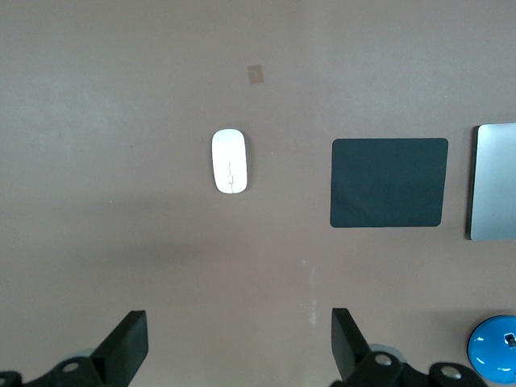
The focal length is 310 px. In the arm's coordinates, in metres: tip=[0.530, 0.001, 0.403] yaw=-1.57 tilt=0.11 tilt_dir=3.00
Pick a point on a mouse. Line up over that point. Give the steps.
Mouse: pixel (228, 143)
Where the gripper would land: (258, 186)
Offset right in the image ≈ -0.050 m
Offset up in the image ≈ 0.079 m
Image right, in the arm's axes = (cos(yaw), sin(yaw)) = (cos(-1.57), sin(-1.57)) = (0.001, -1.000)
Image up, in the arm's axes = (-sin(yaw), cos(yaw)) = (1.000, 0.001)
Move = offset right × image right + offset up × image up = -0.050 × (0.001, -1.000) + 0.079 × (1.000, 0.001) = (0.079, 0.050) m
New position = tip + move = (0.530, 0.001) + (0.079, 0.050) = (0.609, 0.051) m
Distance to move = √(0.079² + 0.050²) = 0.093 m
Lined up before moving (within 0.02 m)? 0.093 ≥ 0.02, so no
